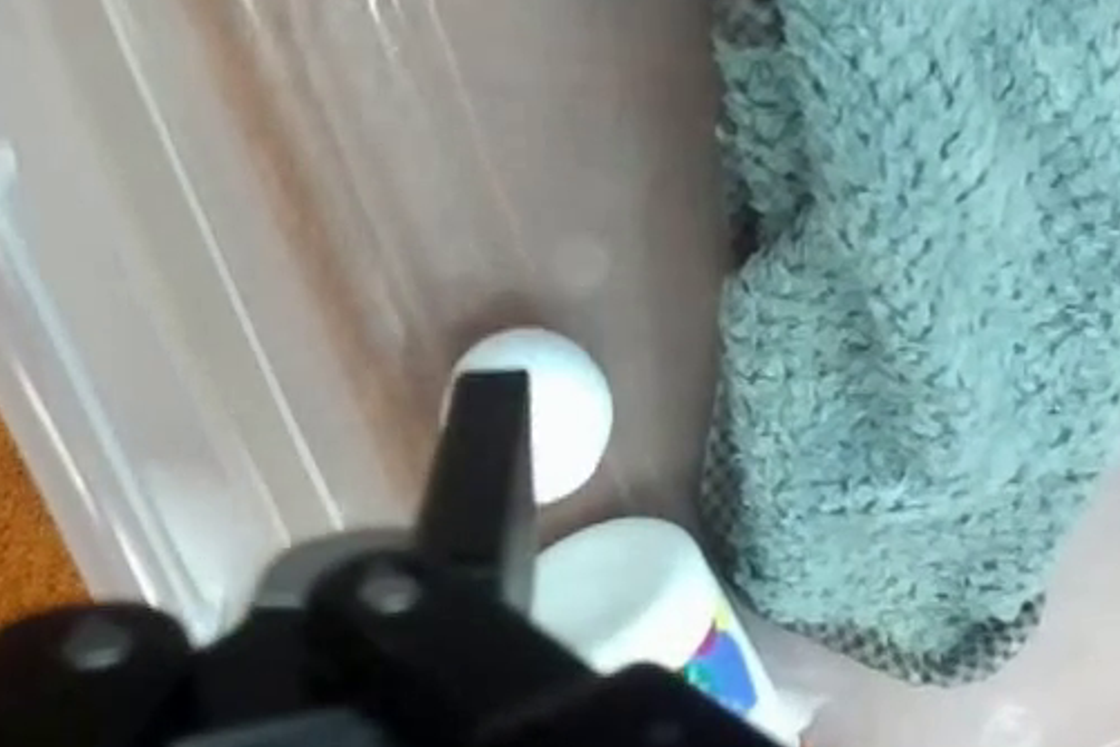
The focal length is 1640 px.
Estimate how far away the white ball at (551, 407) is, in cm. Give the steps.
Real size ≈ 3.8 cm
Opposite edges: (503, 332), (594, 473)
Size in the image = sqrt((594 - 503)^2 + (473 - 332)^2) = 168 px
Depth = focal length * real size / size in the image = 1640 * 3.8 / 168 = 37.1 cm
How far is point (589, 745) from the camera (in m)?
0.092
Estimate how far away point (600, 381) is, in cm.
35.9
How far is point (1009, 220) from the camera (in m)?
0.322
